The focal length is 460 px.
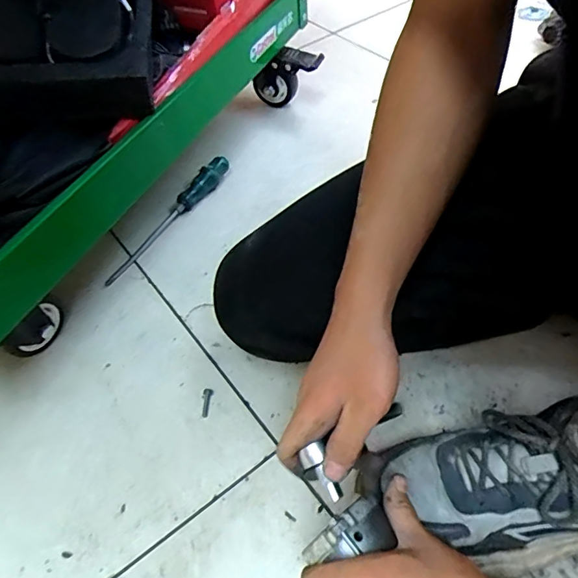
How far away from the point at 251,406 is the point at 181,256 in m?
0.23

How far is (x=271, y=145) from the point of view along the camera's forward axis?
729 millimetres

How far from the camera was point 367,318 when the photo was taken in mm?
310

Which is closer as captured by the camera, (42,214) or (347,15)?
(42,214)

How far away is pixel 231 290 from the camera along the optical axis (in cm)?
41.6

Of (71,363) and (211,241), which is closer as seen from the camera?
(71,363)

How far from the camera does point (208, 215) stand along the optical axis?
0.64 meters

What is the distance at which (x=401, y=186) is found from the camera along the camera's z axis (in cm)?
32.7

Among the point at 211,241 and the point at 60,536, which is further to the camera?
the point at 211,241

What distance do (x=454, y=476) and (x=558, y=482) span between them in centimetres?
7.2

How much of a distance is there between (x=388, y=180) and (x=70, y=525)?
1.282 feet

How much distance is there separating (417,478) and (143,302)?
0.36 meters

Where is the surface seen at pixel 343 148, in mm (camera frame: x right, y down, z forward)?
(85, -221, 724)

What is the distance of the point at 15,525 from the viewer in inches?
15.81

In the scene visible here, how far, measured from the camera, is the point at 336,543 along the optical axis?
0.31 metres

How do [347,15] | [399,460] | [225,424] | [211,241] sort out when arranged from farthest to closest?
1. [347,15]
2. [211,241]
3. [225,424]
4. [399,460]

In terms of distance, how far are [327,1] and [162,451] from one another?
150.1 centimetres

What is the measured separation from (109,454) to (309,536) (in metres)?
0.20

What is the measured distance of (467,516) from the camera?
1.133 ft

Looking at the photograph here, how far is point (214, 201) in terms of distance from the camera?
0.66m

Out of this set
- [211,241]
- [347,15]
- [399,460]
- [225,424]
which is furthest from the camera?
[347,15]

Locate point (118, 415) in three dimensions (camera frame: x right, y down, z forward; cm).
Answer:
(-17.2, 12.7, 46.5)

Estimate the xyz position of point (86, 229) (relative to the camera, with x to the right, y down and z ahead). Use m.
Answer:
(-0.190, -0.056, 0.434)
